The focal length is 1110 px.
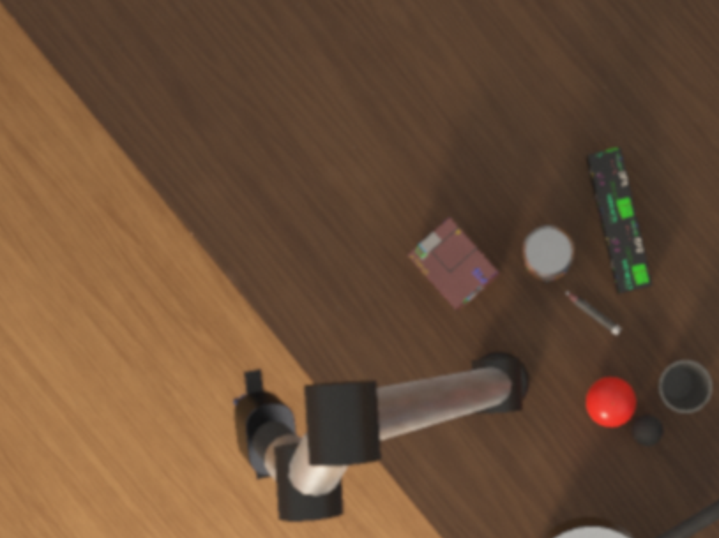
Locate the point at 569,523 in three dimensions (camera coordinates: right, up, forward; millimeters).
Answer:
(284, -345, 1471)

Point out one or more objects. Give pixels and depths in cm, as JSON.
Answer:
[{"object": "can", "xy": [548, 253], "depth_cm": 140.2}, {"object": "box", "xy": [453, 263], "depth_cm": 145.2}]

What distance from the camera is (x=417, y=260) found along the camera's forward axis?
1.460 m

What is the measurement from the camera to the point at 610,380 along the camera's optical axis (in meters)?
1.456

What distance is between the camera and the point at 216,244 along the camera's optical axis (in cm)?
159.4

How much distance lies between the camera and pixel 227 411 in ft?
7.791

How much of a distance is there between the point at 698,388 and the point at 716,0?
21.10 inches

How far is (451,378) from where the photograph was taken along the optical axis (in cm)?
121.6

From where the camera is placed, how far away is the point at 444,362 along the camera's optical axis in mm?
1537

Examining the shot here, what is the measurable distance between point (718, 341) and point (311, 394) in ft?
2.474

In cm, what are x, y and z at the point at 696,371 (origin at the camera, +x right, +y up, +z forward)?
(44.7, -13.5, 143.1)

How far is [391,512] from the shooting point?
2.310 meters

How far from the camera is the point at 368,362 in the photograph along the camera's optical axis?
1.553 m
